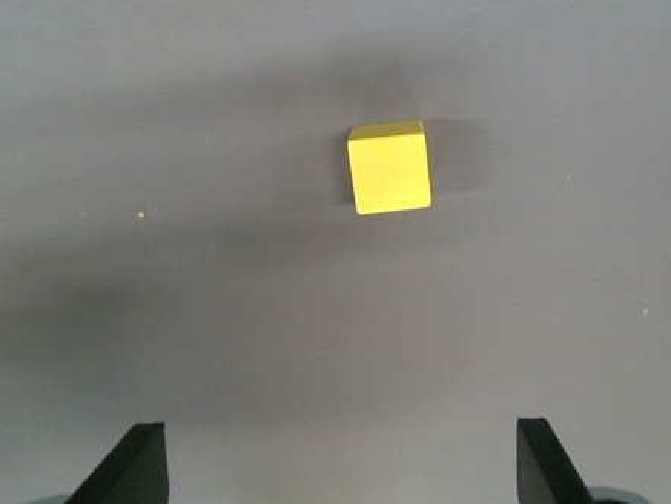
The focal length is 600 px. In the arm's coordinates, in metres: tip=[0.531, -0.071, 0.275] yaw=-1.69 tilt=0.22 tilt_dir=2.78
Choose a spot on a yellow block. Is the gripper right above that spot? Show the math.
Yellow block: at (389, 169)
Going straight down, the gripper lands at: (380, 190)
Error right in the image ~ 0.005 m
Error up in the image ~ 0.014 m
Image right, in the arm's axes = (cos(yaw), sin(yaw)) = (cos(-1.69), sin(-1.69)) = (-0.119, -0.993)
Image up, in the arm's axes = (-sin(yaw), cos(yaw)) = (0.993, -0.119)
Move = error right * image right + error up * image up = 0.005 * (-0.119, -0.993) + 0.014 * (0.993, -0.119) = (0.013, -0.007) m
Target = tip + move = (0.531, -0.071) + (0.013, -0.007) = (0.544, -0.078) m
Length of the move = sqrt(0.013**2 + (-0.007)**2) = 0.015 m
Lined up (within 0.02 m)? 0.015 < 0.02, so yes
